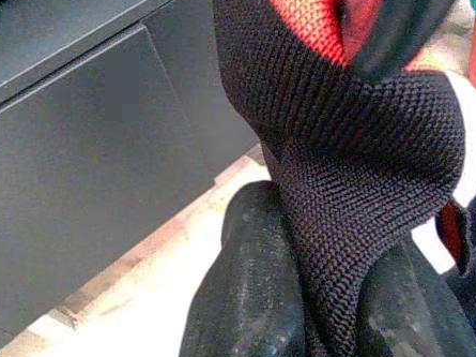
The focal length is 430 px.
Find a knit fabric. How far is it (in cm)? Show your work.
Location: (365, 159)
Edge pixels: (278, 182), (464, 137)
Size in pixels = √((464 - 278)² + (182 - 137)²) = 191 px
Physical size ≈ 3.0 cm
Distance = focal length · physical size / size in pixels = 430 · 3.0 / 191 = 6.8 cm
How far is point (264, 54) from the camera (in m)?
0.064
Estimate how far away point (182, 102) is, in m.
0.556
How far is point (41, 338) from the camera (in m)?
0.819
